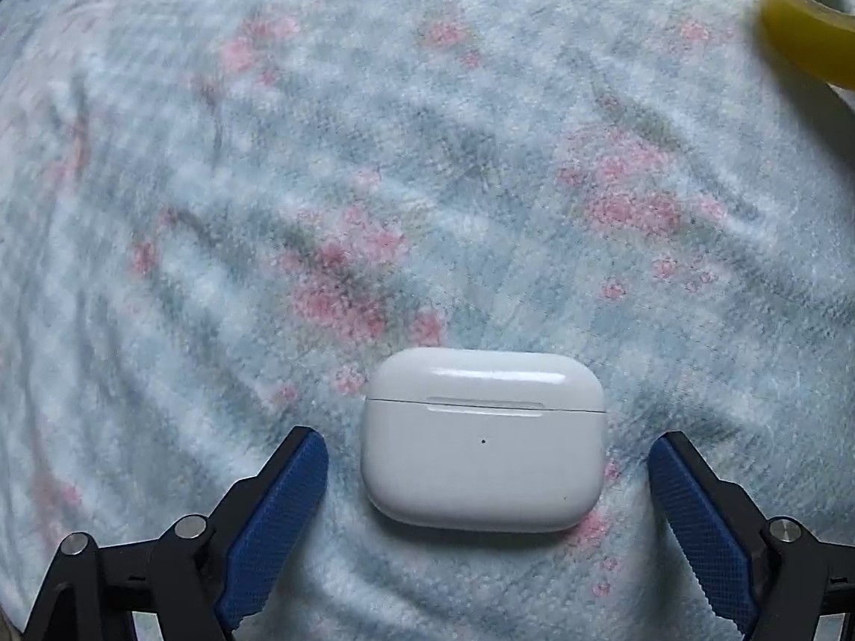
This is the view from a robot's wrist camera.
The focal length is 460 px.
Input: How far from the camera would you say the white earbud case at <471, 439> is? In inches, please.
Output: 3.8 in
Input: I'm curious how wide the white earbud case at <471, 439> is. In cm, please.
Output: 5.4 cm
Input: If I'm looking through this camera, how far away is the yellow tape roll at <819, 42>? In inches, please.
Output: 5.2 in
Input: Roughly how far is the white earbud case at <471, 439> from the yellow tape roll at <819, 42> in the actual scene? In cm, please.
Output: 20.4 cm
